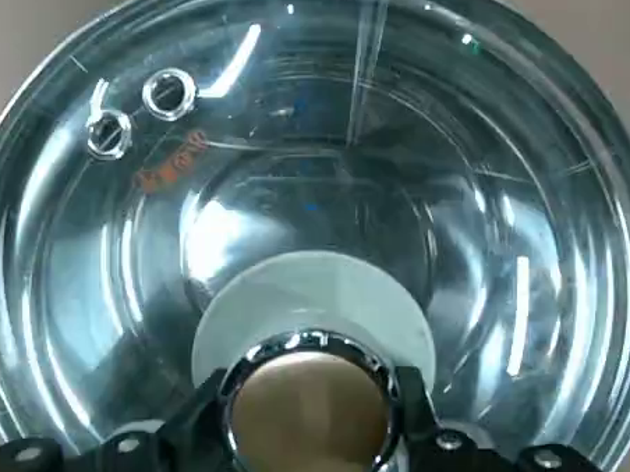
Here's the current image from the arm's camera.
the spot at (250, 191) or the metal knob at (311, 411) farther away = the spot at (250, 191)
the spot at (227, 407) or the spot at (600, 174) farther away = the spot at (600, 174)
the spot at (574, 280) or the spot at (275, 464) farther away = the spot at (574, 280)
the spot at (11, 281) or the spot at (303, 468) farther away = the spot at (11, 281)
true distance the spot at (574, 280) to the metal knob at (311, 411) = 13.2 centimetres
